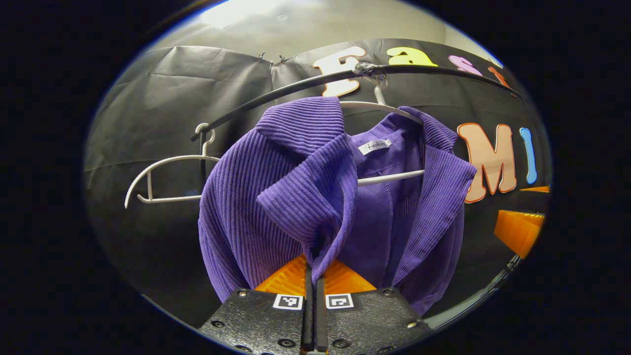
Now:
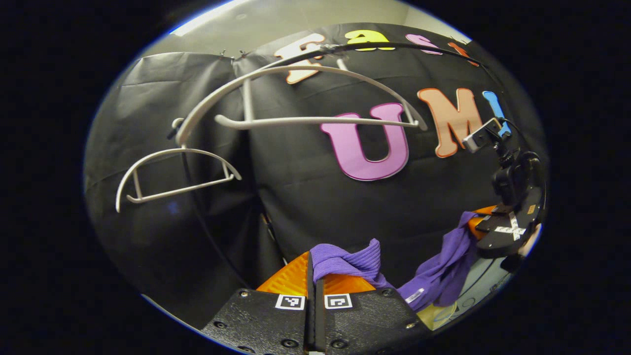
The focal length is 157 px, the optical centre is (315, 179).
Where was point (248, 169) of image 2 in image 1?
hidden
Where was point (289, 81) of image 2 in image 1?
[324, 96]
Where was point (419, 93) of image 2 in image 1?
[459, 128]
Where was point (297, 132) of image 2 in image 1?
hidden
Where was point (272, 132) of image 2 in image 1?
hidden
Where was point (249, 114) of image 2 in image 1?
moved
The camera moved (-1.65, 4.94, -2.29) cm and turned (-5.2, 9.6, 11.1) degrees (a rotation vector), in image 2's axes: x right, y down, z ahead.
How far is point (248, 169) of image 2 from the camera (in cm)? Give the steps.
In image 1: hidden, so can't triangulate
Estimated depth ≈ 59.4 cm
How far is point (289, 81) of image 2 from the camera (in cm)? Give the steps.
In image 1: (324, 96)
Lens distortion: too large to triangulate
Estimated depth ≈ 54.8 cm
